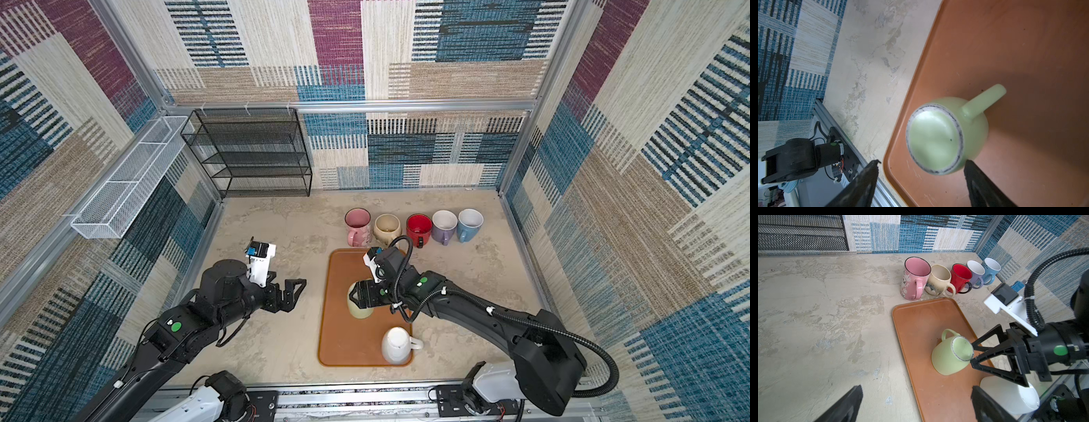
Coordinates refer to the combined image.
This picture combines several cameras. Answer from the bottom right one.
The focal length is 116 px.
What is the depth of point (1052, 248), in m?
0.506
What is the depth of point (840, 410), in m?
0.067
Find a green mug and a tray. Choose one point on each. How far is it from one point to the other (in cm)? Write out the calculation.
Green mug: pixel (949, 358), depth ≈ 27.0 cm
Tray: pixel (919, 322), depth ≈ 39.8 cm
Gap across the image ≈ 9.8 cm
Depth gap = 39.8 - 27.0 = 12.8 cm
Straight-line distance = √(gap across the image² + depth gap²) = √(9.8² + 12.8²) = 16.1 cm
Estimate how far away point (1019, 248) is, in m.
0.608
